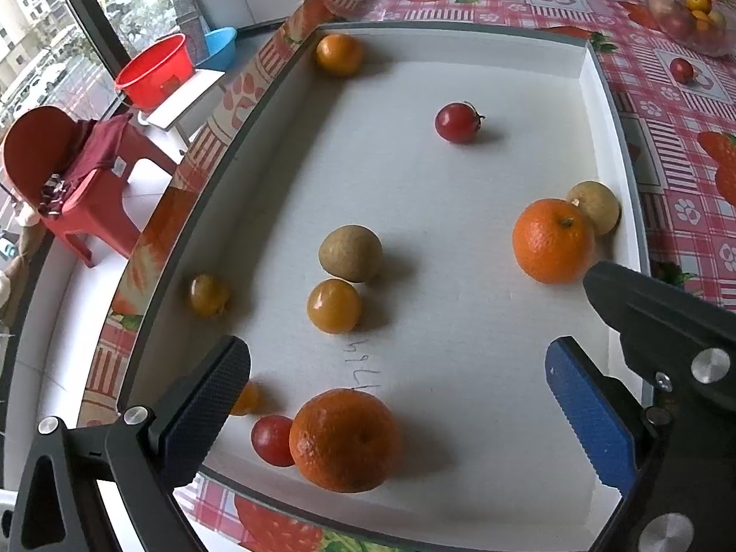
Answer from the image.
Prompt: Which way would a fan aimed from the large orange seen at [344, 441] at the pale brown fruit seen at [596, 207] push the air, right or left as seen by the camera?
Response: right

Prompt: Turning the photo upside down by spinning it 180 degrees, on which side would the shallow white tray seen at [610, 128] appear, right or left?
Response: left

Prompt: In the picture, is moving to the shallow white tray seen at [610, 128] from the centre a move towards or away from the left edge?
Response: away from

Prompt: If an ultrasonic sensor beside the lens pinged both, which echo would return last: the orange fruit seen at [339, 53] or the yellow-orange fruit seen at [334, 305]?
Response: the orange fruit

